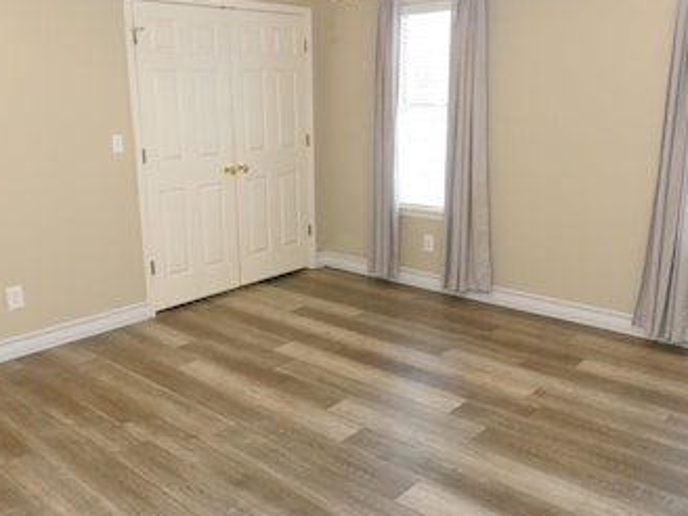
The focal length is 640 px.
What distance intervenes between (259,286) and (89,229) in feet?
5.00

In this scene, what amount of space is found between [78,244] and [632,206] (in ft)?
11.6

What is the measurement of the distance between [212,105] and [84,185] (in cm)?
113

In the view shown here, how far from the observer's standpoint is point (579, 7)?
155 inches

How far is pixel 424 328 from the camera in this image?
429 cm

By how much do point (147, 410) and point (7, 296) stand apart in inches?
50.7

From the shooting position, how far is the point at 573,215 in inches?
167

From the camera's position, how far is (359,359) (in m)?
3.81

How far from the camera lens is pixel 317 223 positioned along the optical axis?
5.75m

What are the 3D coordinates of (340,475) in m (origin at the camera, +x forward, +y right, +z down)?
(2.69, -0.01, 0.90)

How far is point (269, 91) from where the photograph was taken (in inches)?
199

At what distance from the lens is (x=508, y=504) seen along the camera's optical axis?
8.19ft

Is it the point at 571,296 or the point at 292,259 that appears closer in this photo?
the point at 571,296

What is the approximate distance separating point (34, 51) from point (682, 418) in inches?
158

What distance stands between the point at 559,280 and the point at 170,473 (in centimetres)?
287

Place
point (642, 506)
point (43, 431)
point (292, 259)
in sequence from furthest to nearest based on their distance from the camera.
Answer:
point (292, 259) → point (43, 431) → point (642, 506)

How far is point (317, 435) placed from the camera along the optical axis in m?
2.99

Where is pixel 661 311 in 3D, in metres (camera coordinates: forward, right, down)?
(3.91, 1.94, 0.32)

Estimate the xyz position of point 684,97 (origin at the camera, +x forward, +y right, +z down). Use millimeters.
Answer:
(3586, 1931, -913)

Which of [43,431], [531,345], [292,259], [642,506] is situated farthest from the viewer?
[292,259]

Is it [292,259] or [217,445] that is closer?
[217,445]

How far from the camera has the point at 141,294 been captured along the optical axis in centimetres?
448
